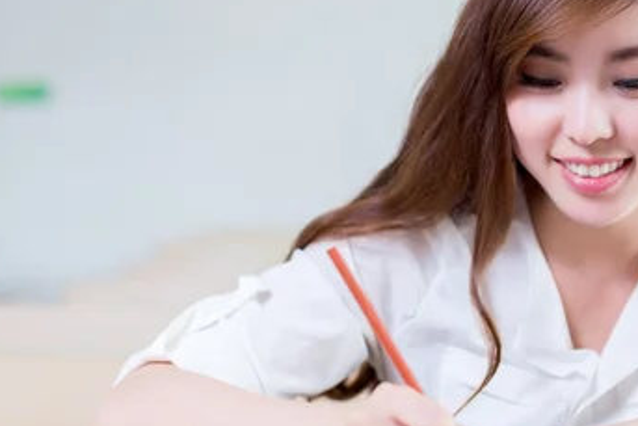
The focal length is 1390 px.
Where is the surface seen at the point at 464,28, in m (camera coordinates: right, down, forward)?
(0.14, -0.17, 1.30)

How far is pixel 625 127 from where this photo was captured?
1.23m

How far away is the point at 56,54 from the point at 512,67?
11.1 feet

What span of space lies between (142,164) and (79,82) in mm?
326

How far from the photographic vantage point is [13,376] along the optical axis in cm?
153

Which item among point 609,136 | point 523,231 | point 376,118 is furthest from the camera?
point 376,118

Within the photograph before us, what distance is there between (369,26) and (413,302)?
120 inches

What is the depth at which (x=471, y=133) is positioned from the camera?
52.6 inches

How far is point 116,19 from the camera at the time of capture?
442 cm

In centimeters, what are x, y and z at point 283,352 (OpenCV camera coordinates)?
(-3, 13, 133)

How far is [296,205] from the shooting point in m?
4.43

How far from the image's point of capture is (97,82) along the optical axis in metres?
4.44

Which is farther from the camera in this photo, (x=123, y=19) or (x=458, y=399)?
(x=123, y=19)

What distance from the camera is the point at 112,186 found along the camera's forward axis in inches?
175

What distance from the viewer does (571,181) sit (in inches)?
49.7

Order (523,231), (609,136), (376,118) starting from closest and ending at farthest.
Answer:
(609,136), (523,231), (376,118)

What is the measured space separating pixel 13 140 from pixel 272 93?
833mm

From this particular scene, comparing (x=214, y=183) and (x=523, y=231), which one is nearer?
(x=523, y=231)

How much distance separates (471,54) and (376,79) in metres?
3.13

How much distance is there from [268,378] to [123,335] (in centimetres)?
92

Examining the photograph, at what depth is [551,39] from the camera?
4.01ft

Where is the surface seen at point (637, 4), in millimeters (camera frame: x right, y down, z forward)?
(283, -186, 1228)
